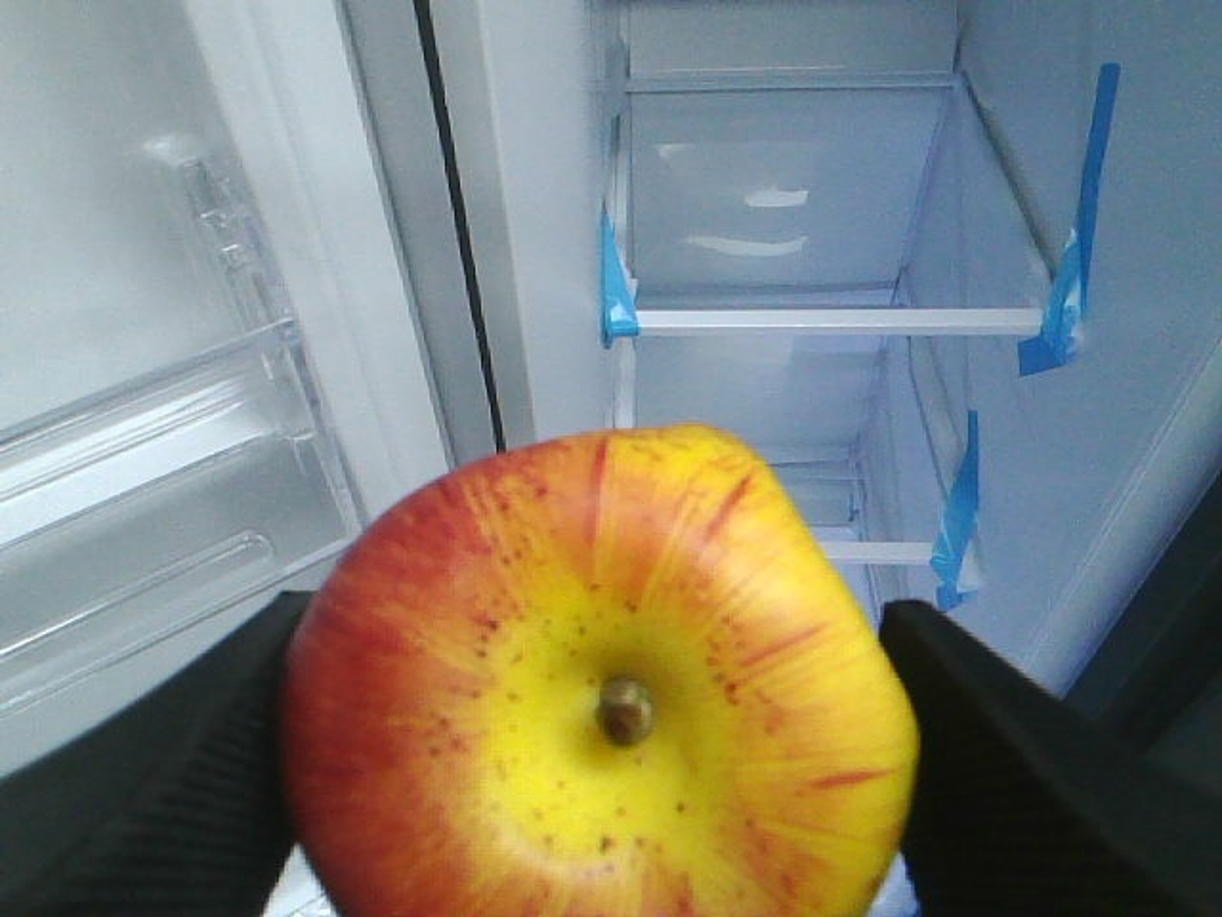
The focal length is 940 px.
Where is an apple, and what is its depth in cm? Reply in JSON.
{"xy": [600, 669], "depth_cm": 9.4}
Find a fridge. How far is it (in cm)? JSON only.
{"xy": [766, 190], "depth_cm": 90.7}
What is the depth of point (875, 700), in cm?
9.2
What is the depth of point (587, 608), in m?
0.093
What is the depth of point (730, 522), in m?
0.096
